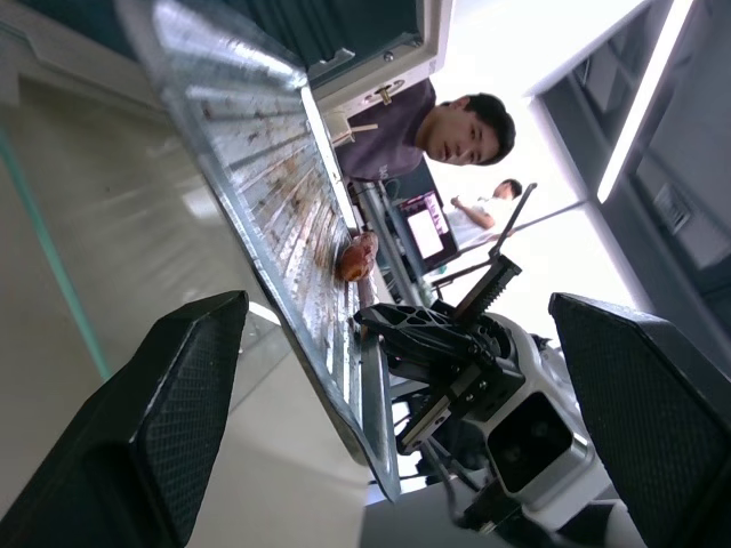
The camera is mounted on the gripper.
What depth does the camera see pixel x=154, y=404 at? Tell me briefly.
Relative to the camera, pixel x=154, y=404 sits at a depth of 6.1 cm.
How far from the camera would you say pixel x=59, y=82 is? Tell me briefly.
The z-distance from the camera to pixel x=59, y=82 is 19.6 cm.
What's the distance from my viewpoint to pixel x=533, y=385? Tell me briefly.
The z-distance from the camera to pixel x=533, y=385 is 22.6 cm.
Depth check: is pixel x=394, y=33 in front of pixel x=189, y=453 from the camera's point of view?
No.
Which has the larger distance to the camera, pixel x=570, y=508 or pixel x=628, y=397? Tell me briefly.
Of pixel x=570, y=508 and pixel x=628, y=397, the more distant from the viewpoint is pixel x=570, y=508.
In the actual world, pixel x=189, y=453 is how far from pixel x=154, y=404? Tell me briefly.
Going straight from pixel x=189, y=453 to pixel x=154, y=404 covers 1.4 cm.
